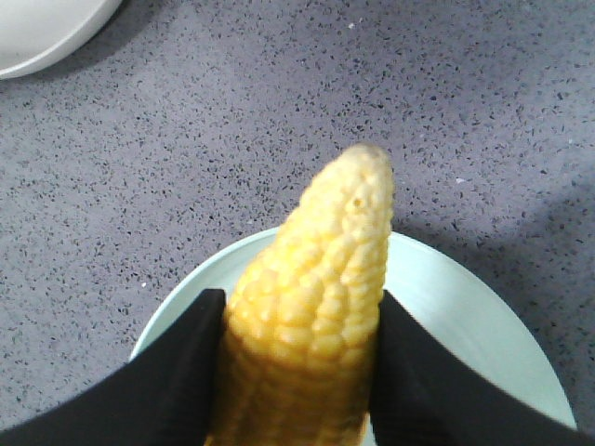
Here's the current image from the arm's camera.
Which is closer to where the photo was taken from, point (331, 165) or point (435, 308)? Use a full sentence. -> In the comparison between point (331, 165) and point (435, 308), the closer to the camera is point (331, 165).
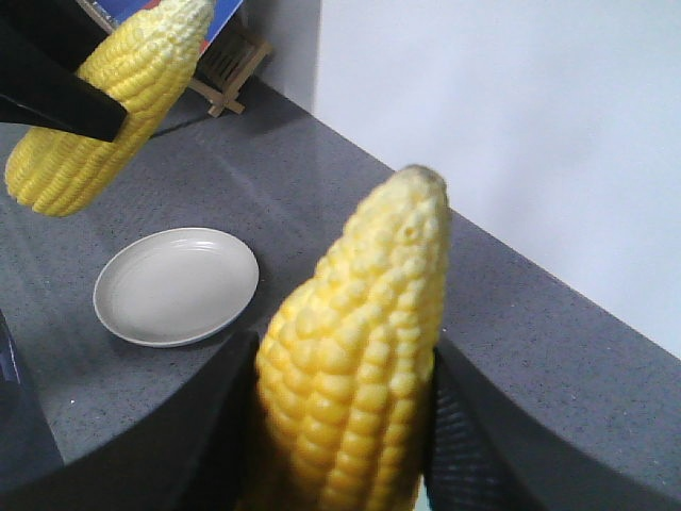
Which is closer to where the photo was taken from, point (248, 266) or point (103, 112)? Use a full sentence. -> In the comparison between point (248, 266) and point (103, 112), the closer to the camera is point (103, 112).
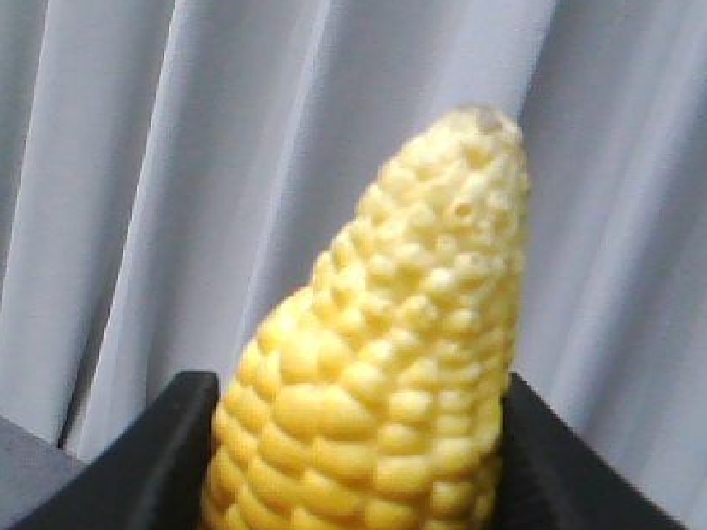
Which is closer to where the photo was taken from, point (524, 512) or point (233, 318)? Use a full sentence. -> In the comparison between point (524, 512) and point (233, 318), the closer to the camera is point (524, 512).
